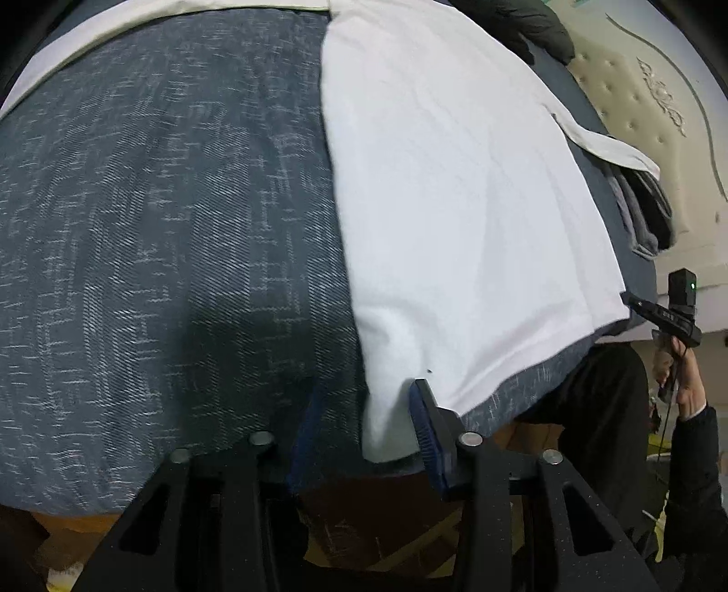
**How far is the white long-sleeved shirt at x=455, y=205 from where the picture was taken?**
163 millimeters

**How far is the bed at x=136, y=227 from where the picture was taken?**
85 millimeters

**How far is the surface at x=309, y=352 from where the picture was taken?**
116 millimeters

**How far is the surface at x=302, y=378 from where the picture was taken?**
113 millimeters

